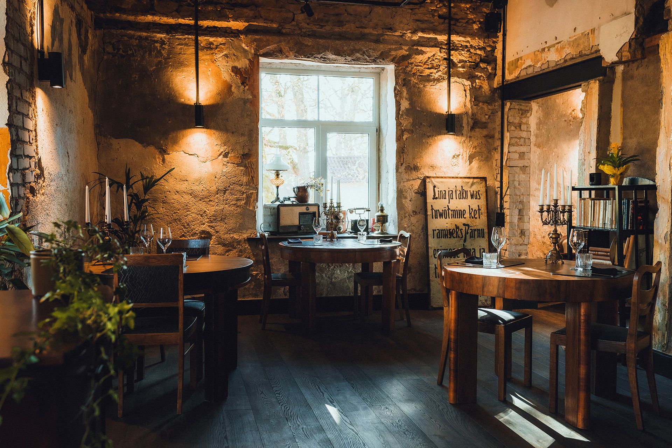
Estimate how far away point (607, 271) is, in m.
2.89
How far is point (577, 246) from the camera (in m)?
3.14
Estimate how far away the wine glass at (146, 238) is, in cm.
322.1
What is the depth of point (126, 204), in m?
3.06
